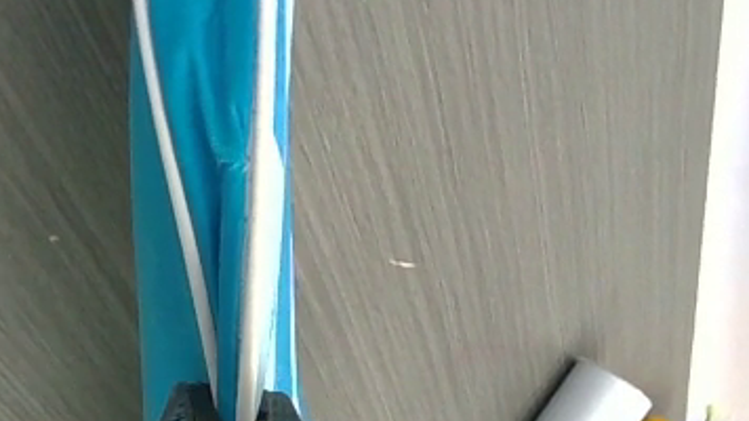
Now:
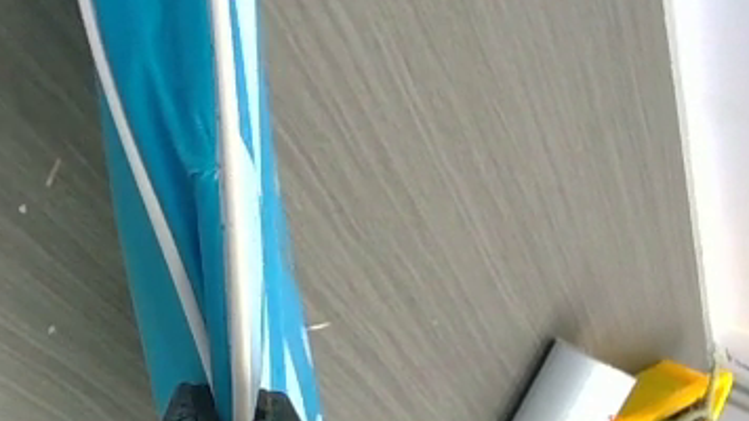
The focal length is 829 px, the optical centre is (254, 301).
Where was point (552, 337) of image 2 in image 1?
[574, 357]
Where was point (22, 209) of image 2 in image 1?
hidden
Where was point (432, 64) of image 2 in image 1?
[546, 38]
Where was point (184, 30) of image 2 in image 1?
moved
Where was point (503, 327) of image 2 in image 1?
[540, 329]
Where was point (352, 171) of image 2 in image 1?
[466, 116]
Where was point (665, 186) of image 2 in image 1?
[686, 238]
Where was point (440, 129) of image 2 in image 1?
[538, 105]
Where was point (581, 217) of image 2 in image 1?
[620, 242]
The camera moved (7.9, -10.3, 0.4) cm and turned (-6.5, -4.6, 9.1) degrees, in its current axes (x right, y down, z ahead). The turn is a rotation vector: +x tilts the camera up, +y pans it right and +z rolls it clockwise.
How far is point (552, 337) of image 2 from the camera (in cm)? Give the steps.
Same point in image 1: (574, 357)
Lens distortion: small
With the camera's turn undone = (574, 357) rotated by (6.5, 4.6, -9.1) degrees = (651, 205)
Parallax in y = 205 - 337 = -132 px
Pixels from centre = 205 - 301 = -96 px
Depth = (focal length * move down - pixels from centre * move ahead) / parallax = (829 * (-10.3) - (-96) * 0.4) / (-132) = (-8538.7 - (-38.4)) / (-132) = -8500.3 / (-132) = 64.4 cm
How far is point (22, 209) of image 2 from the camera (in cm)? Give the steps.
Same point in image 1: hidden, so can't triangulate
Depth ~ 31.0 cm
